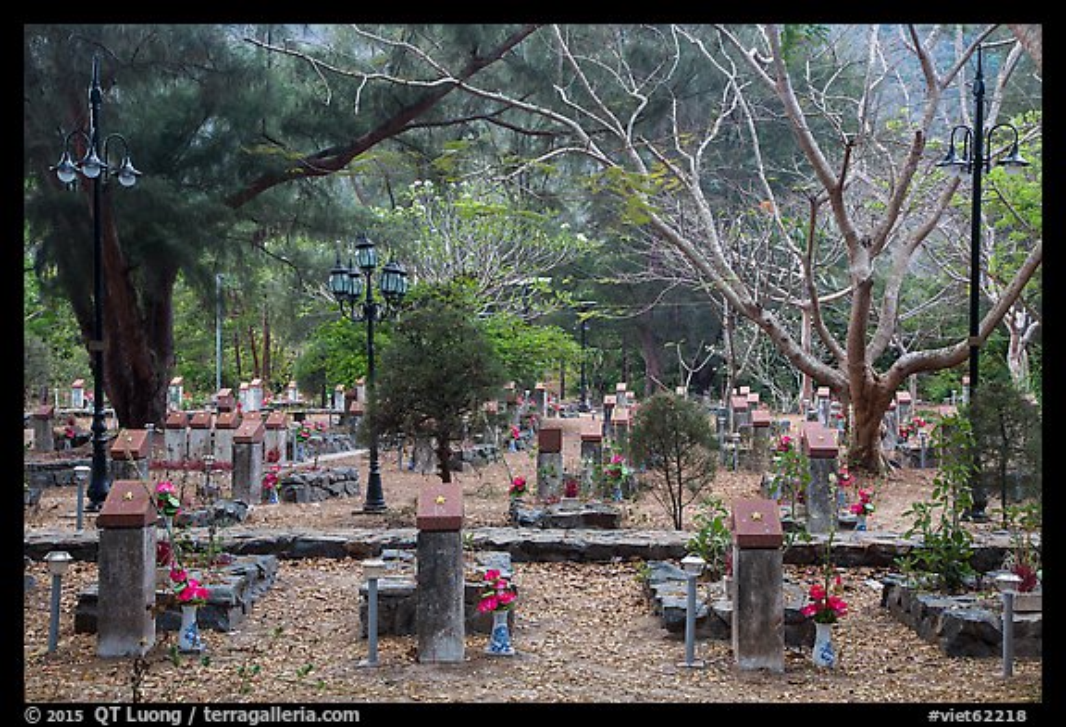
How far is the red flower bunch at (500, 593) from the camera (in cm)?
593.6
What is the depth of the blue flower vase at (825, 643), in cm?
578.5
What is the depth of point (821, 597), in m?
5.754
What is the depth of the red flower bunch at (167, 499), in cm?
673.0
